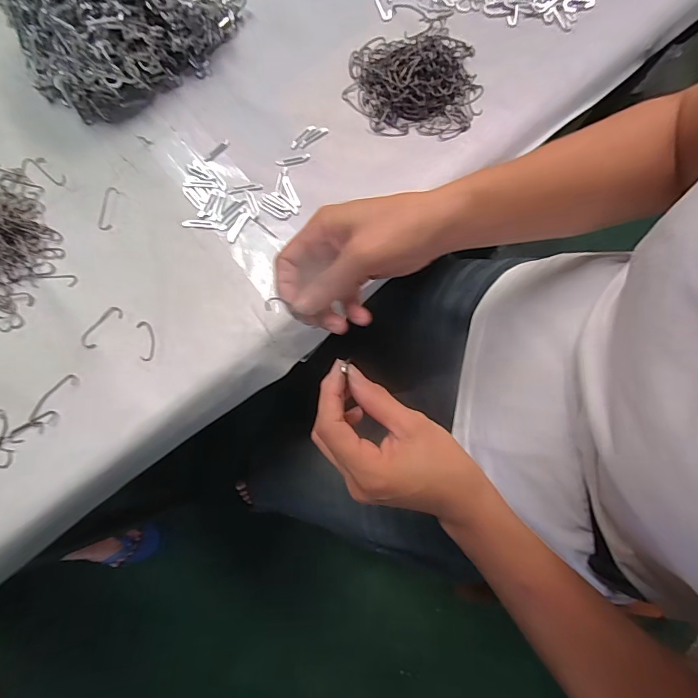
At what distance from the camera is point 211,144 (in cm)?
41.6

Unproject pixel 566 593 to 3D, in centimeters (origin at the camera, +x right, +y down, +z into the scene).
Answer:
(13.4, 15.1, 26.5)

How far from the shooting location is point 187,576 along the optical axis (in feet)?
4.279

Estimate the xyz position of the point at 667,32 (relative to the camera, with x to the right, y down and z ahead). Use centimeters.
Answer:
(37.4, -37.4, 50.3)

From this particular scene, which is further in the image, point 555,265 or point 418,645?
point 418,645

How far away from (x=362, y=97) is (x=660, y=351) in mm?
380

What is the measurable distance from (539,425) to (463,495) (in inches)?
4.62

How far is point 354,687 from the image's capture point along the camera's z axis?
98.7 cm

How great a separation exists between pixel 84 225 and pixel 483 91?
43.9 cm

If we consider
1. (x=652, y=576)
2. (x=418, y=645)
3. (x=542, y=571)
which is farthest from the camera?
(x=418, y=645)

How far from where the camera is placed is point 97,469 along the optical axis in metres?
0.335

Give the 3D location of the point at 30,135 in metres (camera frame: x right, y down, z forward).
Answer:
(-0.327, -0.219, 0.402)

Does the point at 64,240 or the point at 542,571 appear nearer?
the point at 542,571

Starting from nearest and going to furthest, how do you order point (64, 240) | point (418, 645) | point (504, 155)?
point (64, 240) < point (504, 155) < point (418, 645)

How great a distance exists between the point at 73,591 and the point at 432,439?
4.567 ft

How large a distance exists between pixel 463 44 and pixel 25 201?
19.28 inches

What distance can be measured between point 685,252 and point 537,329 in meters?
0.146

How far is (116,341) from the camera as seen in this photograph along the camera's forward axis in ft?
1.186

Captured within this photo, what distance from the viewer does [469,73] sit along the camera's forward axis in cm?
45.4

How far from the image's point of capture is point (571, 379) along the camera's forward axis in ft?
1.068

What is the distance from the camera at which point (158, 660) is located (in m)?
1.193

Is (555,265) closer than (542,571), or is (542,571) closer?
(542,571)

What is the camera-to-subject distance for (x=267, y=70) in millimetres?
443
